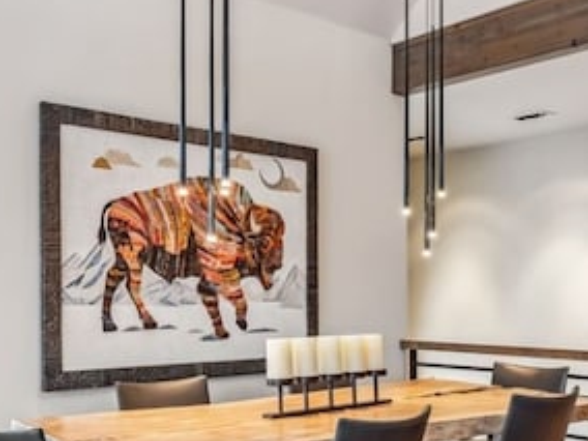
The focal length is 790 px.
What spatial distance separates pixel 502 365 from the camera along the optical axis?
4189 mm

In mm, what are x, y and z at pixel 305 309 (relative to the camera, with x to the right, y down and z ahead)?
(70, 545, 4762)

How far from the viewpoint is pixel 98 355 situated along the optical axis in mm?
3862

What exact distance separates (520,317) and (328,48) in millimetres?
3340

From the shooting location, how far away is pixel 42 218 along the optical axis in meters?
3.74

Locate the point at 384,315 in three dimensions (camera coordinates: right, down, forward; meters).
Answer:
(0.60, 0.64, 5.21)

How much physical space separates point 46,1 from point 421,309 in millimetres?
5165

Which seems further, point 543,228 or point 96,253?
point 543,228

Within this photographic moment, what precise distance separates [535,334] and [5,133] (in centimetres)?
492

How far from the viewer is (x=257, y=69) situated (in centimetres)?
466

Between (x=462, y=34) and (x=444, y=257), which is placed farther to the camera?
(x=444, y=257)

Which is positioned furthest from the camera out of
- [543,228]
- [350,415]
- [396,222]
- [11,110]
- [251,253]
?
[543,228]

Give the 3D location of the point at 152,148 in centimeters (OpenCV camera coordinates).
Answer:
(-73, -37, 415)

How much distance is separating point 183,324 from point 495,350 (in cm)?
182

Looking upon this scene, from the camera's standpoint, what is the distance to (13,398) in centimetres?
360

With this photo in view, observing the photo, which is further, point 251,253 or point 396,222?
point 396,222

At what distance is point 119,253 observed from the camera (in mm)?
3969

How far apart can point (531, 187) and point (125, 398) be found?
4809mm

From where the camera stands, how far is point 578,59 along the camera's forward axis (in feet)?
15.9

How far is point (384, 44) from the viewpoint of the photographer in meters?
5.36

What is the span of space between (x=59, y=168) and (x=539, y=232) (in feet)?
15.1

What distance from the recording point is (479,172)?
7.54 meters

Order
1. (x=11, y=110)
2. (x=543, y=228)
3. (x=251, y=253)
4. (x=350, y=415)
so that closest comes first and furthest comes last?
(x=350, y=415)
(x=11, y=110)
(x=251, y=253)
(x=543, y=228)
